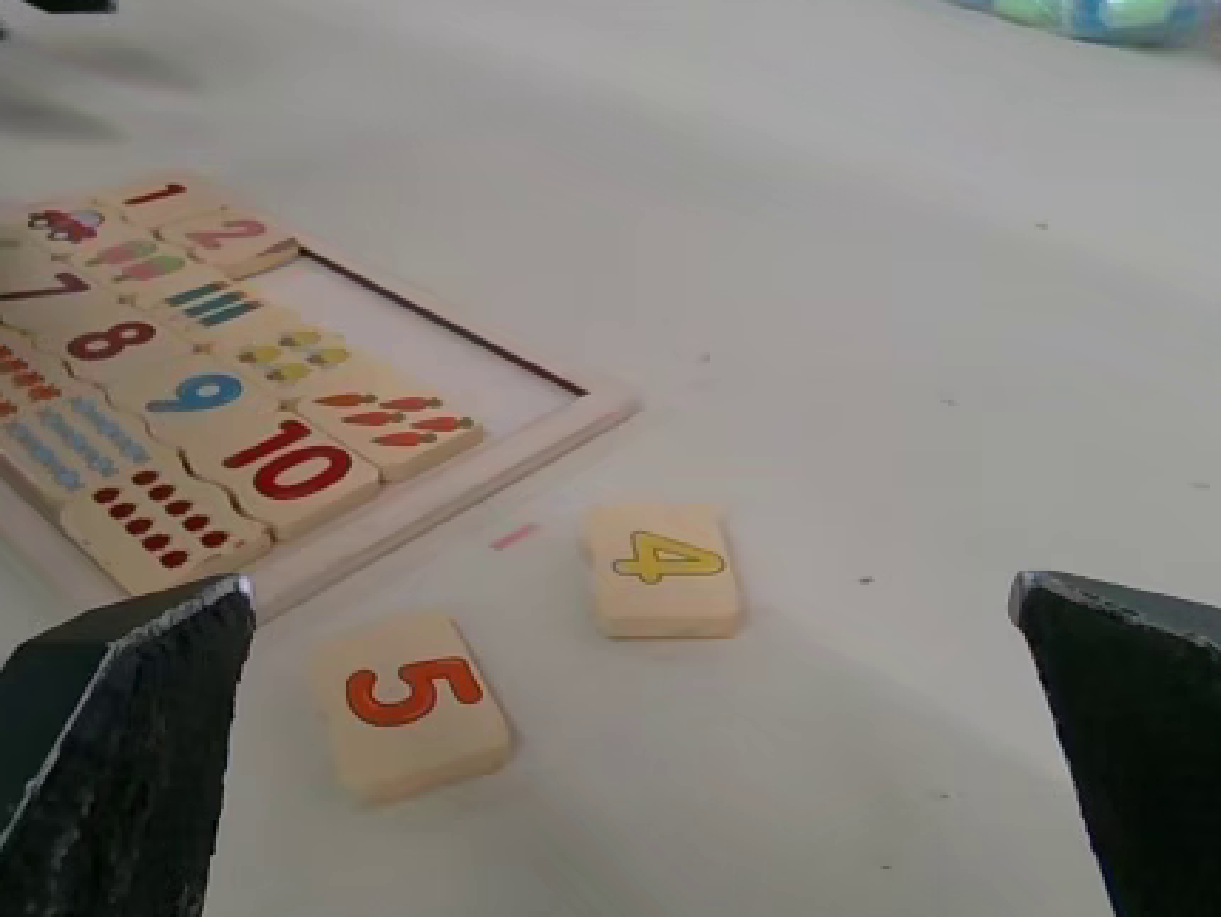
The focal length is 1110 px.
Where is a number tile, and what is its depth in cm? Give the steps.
Position in the image: (418, 725)
Endpoints: (328, 731), (485, 681)
Apparent span = √((485 - 328)² + (731 - 681)²) = 165 px
Actual span ≈ 2.7 cm
Distance from the camera = focal length × actual span / apparent span = 1110 × 2.7 / 165 = 18.2 cm
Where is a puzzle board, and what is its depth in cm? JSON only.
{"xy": [171, 393], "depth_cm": 25.4}
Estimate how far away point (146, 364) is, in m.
0.264
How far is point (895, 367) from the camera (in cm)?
27.4
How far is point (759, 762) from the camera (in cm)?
17.7
